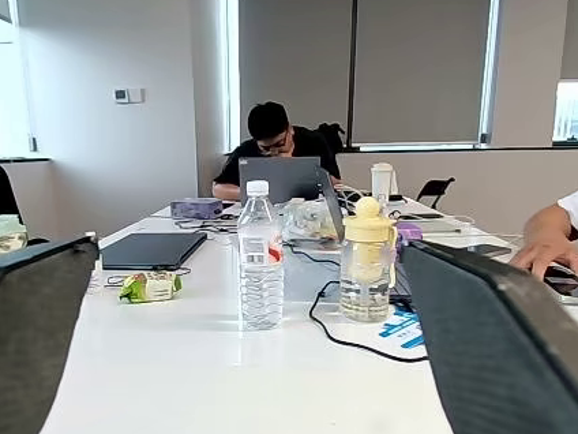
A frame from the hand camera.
width of the yellow cap in scene	72 mm.
the yellow cap observed depth	638 mm.
